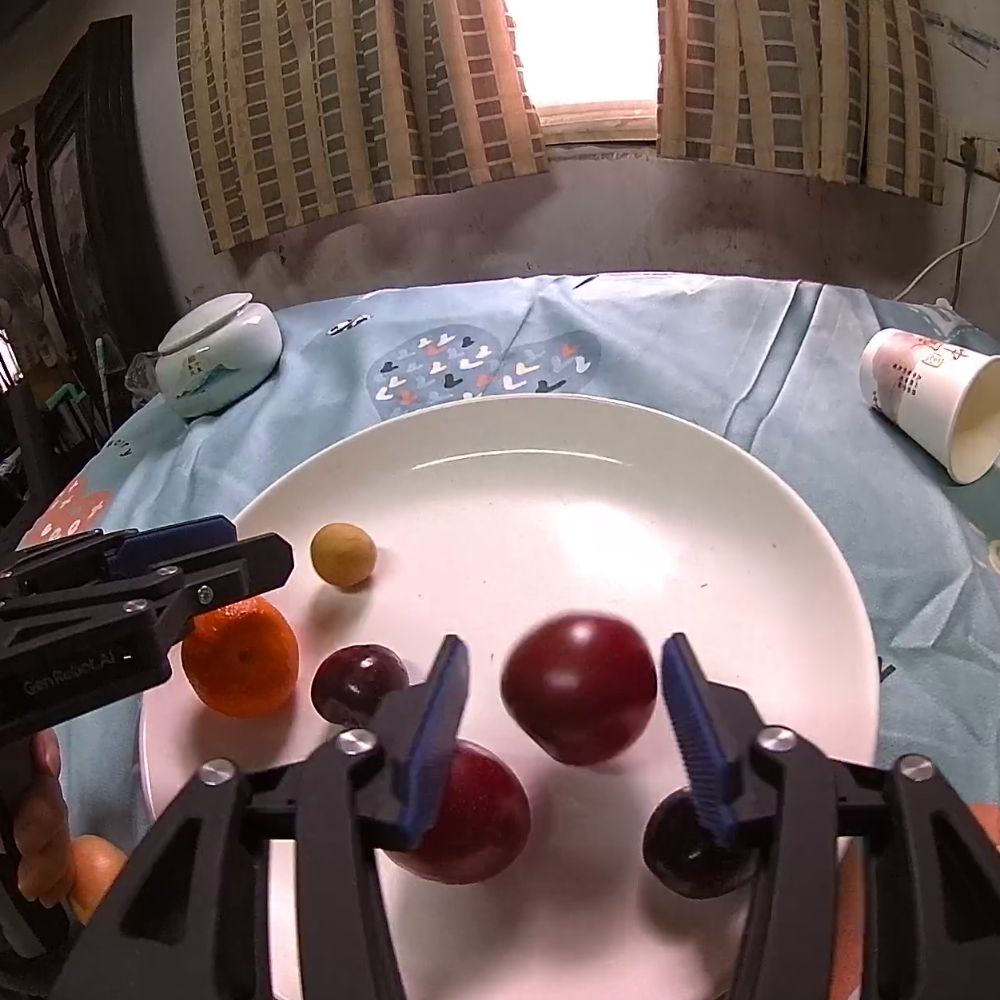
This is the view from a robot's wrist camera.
Q1. Would it be wrong to deny that the large dark red plum at [579, 690] is to the left of the small dark plum at [355, 680], from the camera's perspective?
A1. No

Q2. Sweeping your eyes across this photo in one direction, from which side, right or left, should you start so that the large dark red plum at [579, 690] is seen before the small dark plum at [355, 680]?
A2. Right

Q3. If the photo is trimmed a little at a time from the top, which of the large dark red plum at [579, 690] or the near-black plum at [683, 852] gets cut off first?
A3. The large dark red plum

Q4. If a curtain were drawn across the photo starting from the right edge, would the near-black plum at [683, 852] be hidden before the centre is?
A4. Yes

